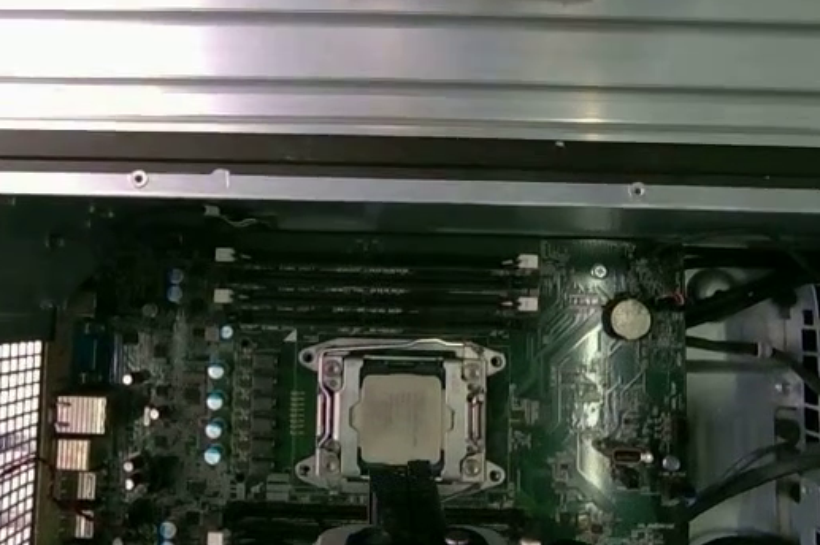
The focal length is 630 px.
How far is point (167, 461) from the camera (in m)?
0.312
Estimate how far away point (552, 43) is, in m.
0.353
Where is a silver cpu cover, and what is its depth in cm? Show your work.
Position in the image: (398, 401)
Edge pixels: (318, 416), (484, 416)
Size in pixels = 484 - 318 = 166 px
True size ≈ 8.2 cm
Distance = focal length · true size / size in pixels = 630 · 8.2 / 166 = 31.1 cm
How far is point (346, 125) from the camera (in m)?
0.353
